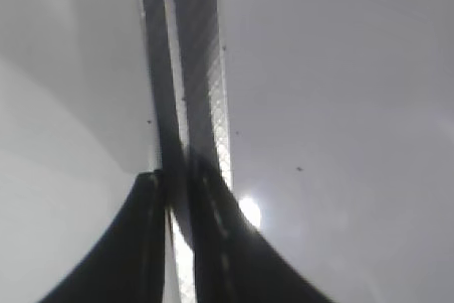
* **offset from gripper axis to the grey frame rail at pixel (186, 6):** 1 mm to the right, 50 mm up
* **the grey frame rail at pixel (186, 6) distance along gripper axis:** 16 mm
